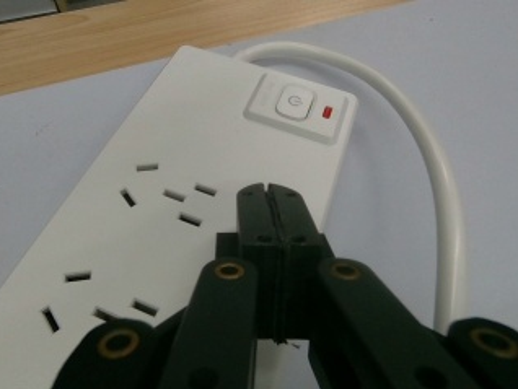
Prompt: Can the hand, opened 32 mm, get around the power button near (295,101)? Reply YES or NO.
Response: YES

